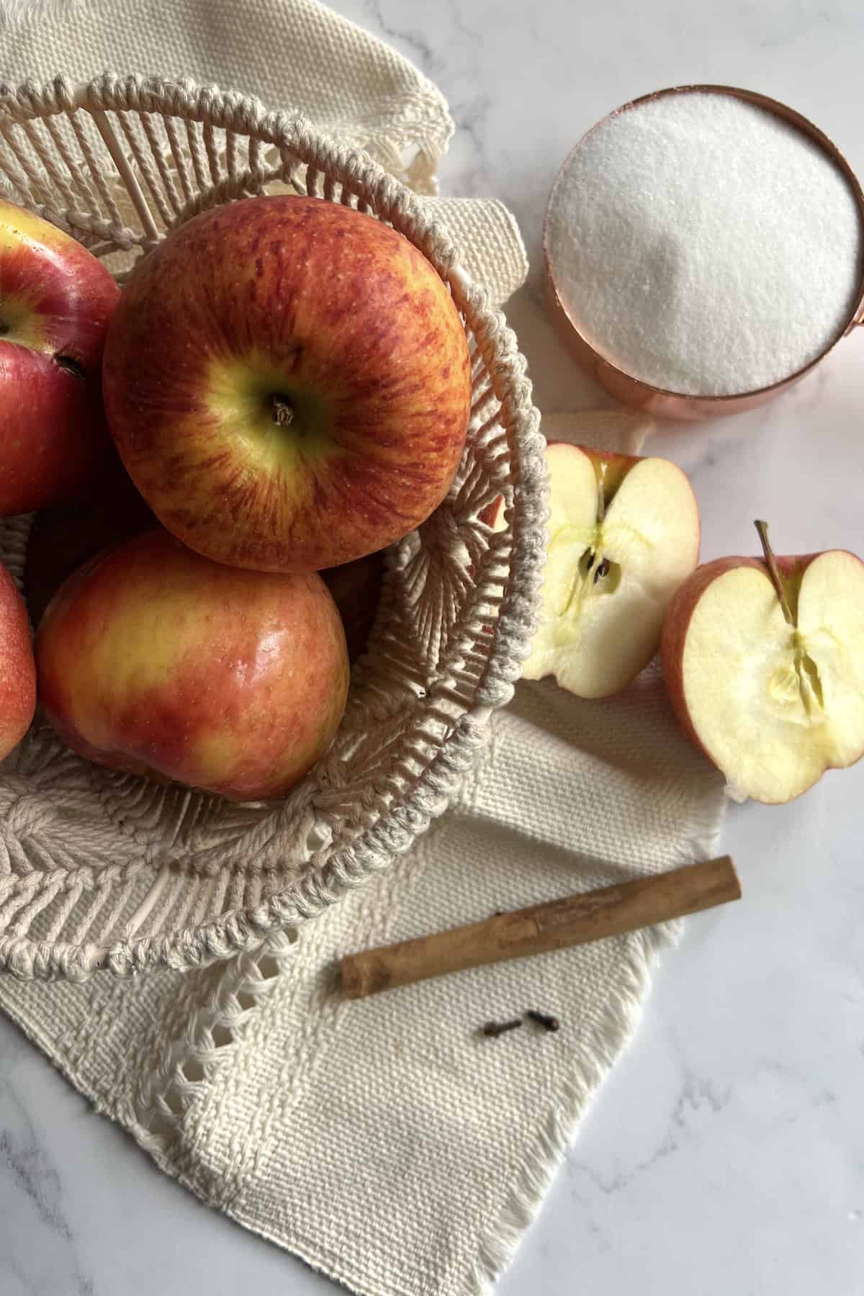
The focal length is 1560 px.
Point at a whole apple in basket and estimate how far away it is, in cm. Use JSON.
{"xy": [288, 382], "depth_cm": 26.8}
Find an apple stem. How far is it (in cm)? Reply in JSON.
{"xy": [773, 570], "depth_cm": 34.9}
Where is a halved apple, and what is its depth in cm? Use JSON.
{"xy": [609, 567], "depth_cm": 35.7}
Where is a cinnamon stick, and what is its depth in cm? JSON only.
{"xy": [543, 926], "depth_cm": 35.7}
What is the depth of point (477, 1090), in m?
0.35
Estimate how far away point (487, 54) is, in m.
0.37
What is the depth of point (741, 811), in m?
0.36
